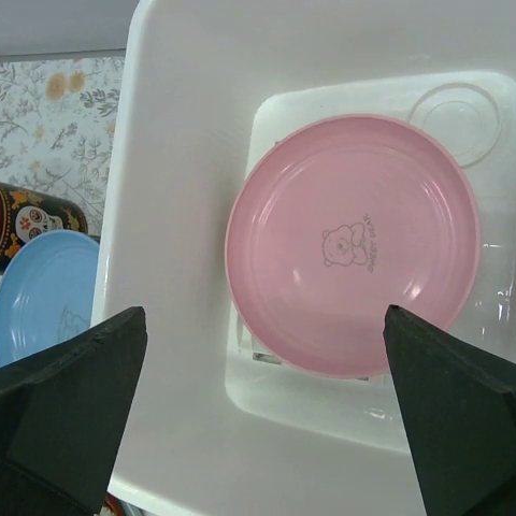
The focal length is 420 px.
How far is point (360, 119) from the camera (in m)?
0.318
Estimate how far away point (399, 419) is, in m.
0.328
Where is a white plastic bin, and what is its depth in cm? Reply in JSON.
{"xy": [233, 434], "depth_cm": 33.7}
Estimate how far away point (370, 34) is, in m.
0.306
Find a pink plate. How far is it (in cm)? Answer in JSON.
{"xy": [353, 223], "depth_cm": 33.2}
